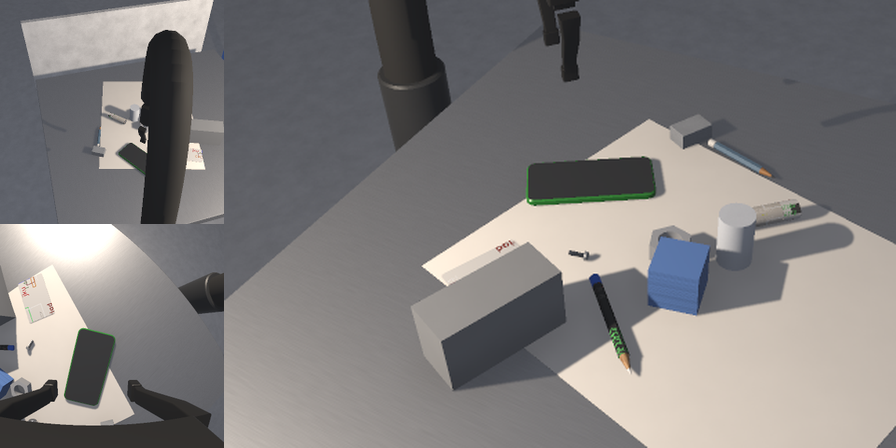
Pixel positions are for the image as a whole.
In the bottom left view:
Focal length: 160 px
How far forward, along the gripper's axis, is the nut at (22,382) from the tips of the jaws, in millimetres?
140

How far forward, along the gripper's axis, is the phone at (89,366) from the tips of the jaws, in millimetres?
150

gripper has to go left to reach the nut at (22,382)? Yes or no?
Yes.

